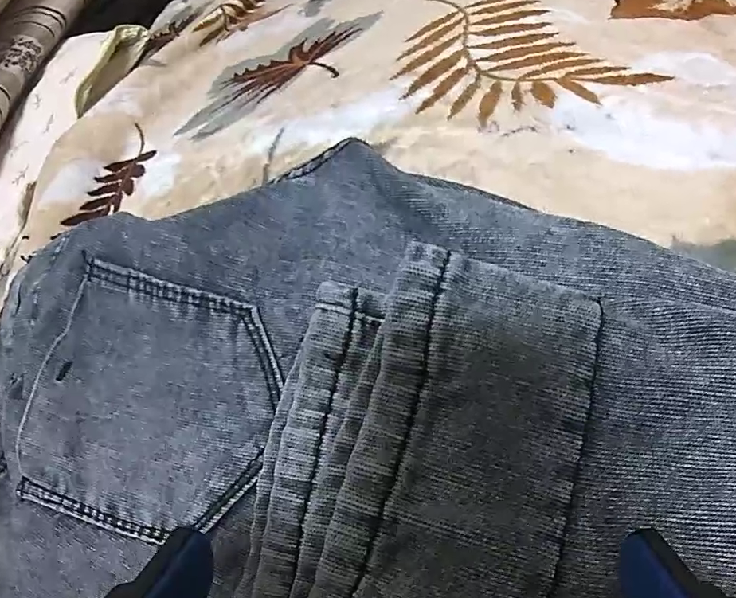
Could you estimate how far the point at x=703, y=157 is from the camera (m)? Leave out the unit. 0.166
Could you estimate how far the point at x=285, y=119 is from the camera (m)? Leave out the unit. 0.285
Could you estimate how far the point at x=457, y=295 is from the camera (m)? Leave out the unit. 0.145
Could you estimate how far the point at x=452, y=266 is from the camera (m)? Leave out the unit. 0.151
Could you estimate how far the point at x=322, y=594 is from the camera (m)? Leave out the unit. 0.115
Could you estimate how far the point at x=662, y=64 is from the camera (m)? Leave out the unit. 0.205
